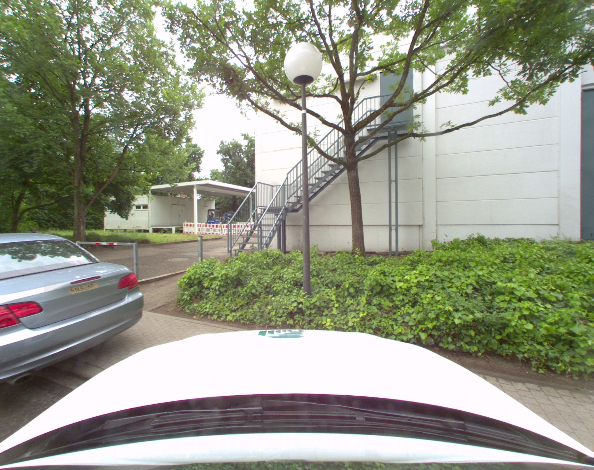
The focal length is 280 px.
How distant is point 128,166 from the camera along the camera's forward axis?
1324 cm

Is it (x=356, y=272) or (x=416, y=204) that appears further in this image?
(x=416, y=204)

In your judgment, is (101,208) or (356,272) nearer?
(356,272)

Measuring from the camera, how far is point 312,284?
4494 mm

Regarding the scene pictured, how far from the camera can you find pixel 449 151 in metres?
9.34

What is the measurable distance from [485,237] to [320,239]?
17.2ft

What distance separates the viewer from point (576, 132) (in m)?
8.15

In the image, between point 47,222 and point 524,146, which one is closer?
point 524,146

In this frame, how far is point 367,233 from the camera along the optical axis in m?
10.2

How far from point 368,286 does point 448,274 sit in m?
0.98

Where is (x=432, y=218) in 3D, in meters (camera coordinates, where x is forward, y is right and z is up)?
(9.53, 4.44, 0.55)

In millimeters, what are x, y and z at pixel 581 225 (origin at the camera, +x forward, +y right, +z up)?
(8327, 7862, 282)

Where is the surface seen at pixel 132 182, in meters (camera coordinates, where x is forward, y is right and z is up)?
(15.10, -9.35, 2.93)

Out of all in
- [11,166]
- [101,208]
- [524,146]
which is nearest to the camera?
[524,146]

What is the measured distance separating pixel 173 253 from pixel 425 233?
979 cm

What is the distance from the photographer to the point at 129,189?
14719 mm

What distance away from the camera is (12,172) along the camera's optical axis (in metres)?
9.75

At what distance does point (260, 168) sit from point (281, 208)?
2.87 meters

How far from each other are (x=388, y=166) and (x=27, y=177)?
14.2m

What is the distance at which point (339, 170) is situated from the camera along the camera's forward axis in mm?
10213

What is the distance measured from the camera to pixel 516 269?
3705 millimetres

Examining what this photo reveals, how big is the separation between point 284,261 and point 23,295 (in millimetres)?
5439

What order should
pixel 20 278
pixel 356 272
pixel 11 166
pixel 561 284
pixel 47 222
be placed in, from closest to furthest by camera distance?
1. pixel 20 278
2. pixel 561 284
3. pixel 356 272
4. pixel 11 166
5. pixel 47 222
